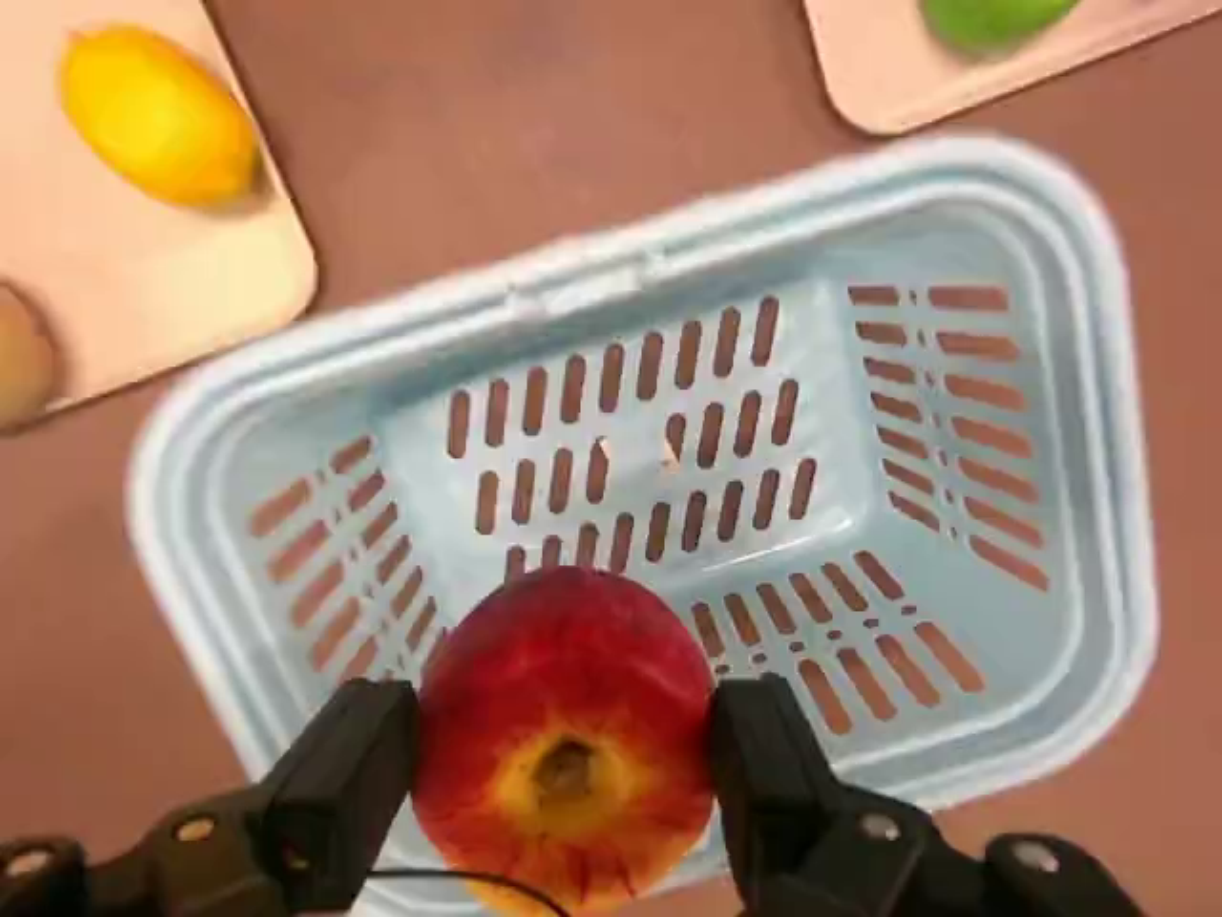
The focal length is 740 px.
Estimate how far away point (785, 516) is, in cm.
43.1
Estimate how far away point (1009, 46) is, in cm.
37.1
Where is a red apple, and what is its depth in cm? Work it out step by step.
Location: (564, 734)
Edges: (419, 741), (703, 741)
Size in the image = 703 - 419 = 284 px
Real size ≈ 5.1 cm
Depth = focal length * real size / size in the image = 740 * 5.1 / 284 = 13.3 cm
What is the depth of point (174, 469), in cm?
22.7
